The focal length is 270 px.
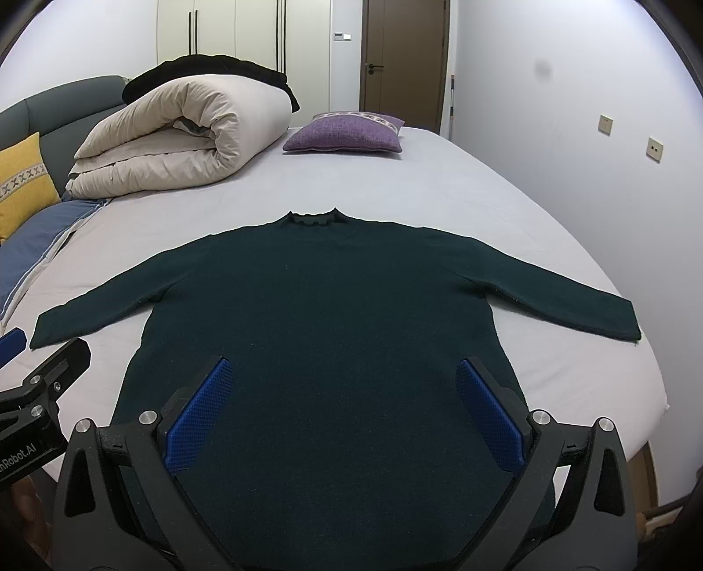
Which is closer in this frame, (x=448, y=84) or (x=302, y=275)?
(x=302, y=275)

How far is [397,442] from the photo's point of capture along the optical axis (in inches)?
9.19

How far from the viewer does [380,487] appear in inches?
7.85

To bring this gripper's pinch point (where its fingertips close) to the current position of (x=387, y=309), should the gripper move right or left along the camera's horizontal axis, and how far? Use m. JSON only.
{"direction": "right", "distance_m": 0.061}

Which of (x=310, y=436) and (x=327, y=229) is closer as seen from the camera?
(x=310, y=436)

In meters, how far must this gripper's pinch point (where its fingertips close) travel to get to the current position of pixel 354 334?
0.208

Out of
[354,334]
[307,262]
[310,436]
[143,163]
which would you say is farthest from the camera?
[143,163]

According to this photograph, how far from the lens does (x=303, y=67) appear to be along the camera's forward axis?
80.05 inches

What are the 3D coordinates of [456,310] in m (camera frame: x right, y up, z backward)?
(0.164, -0.034, -0.367)

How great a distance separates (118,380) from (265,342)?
23.7 cm

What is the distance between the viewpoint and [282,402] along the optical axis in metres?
0.265

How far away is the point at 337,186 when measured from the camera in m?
0.739

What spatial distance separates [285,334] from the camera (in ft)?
1.092

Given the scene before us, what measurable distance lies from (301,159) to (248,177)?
231mm

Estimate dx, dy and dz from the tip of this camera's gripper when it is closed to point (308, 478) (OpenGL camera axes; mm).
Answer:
(-32, -140, -76)

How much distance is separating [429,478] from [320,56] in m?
3.036

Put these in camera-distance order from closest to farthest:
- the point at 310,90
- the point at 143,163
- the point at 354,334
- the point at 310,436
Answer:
the point at 310,436 < the point at 354,334 < the point at 143,163 < the point at 310,90

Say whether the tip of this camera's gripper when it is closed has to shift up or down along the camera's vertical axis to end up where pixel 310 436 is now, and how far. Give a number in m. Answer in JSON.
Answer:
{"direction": "down", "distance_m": 0.110}

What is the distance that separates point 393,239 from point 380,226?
55 millimetres

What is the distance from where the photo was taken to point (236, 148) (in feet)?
2.455

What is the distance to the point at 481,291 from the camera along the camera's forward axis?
15.79 inches

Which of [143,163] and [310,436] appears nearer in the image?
[310,436]

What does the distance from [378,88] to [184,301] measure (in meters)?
3.059

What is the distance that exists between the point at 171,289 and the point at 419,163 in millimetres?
906

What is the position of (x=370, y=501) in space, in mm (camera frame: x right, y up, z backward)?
(26, -193, -190)

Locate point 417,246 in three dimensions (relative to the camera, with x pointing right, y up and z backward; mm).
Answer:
(141, 75, -494)

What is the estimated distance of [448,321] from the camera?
0.352 m
